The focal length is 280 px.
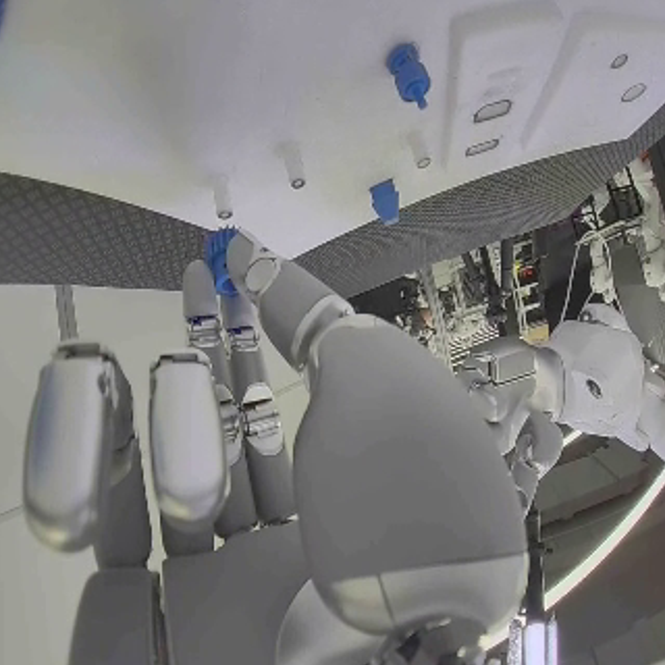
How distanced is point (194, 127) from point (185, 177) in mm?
33

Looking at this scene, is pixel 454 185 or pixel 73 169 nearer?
pixel 73 169

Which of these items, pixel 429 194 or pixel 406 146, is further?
pixel 429 194

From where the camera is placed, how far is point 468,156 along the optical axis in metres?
0.184

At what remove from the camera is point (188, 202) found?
14.8 cm

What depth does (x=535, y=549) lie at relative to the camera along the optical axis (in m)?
0.496

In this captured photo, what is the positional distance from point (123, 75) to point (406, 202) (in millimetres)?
238

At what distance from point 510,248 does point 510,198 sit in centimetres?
39.4

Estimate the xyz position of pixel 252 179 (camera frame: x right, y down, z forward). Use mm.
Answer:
(-46, -73, 153)

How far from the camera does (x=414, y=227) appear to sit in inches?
13.49

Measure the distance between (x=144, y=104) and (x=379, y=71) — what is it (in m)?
0.097

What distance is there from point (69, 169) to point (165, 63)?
6.2cm

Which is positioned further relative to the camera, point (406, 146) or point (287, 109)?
point (406, 146)

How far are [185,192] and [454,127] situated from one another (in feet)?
0.521

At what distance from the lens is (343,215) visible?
243mm

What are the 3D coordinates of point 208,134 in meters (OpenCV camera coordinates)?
(-0.053, -0.073, 0.107)

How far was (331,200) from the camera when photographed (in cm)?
21.1

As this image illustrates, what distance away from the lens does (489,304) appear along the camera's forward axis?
2.260 ft

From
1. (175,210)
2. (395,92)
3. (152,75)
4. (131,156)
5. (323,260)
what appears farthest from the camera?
(323,260)

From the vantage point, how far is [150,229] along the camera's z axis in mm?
159

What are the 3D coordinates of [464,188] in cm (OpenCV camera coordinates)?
(13.5, -11.8, 25.9)

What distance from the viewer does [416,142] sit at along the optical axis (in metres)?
0.158

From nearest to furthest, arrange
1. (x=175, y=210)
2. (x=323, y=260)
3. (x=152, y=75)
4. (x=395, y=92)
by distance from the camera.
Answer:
(x=152, y=75) < (x=395, y=92) < (x=175, y=210) < (x=323, y=260)
